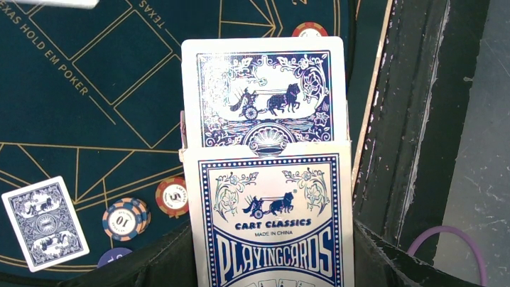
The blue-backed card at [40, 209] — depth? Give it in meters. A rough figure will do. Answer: Around 0.32 meters.
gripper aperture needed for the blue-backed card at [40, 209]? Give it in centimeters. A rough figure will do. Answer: 6 centimeters
